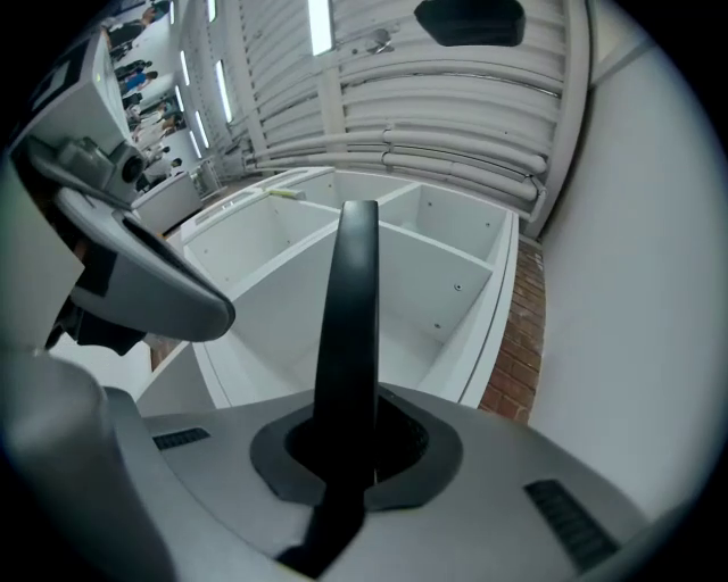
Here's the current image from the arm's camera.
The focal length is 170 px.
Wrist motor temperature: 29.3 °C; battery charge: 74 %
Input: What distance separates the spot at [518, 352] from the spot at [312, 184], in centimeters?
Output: 99.8 centimetres
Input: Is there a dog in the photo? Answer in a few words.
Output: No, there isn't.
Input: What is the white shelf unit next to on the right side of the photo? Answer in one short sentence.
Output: The white shelf unit is next to a strip of reddish-brown brick.
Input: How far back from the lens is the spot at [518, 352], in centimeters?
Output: 44.5 centimetres
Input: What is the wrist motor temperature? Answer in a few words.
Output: 29.3 °C
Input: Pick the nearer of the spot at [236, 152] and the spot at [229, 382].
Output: the spot at [229, 382]
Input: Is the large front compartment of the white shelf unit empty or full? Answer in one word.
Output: Empty
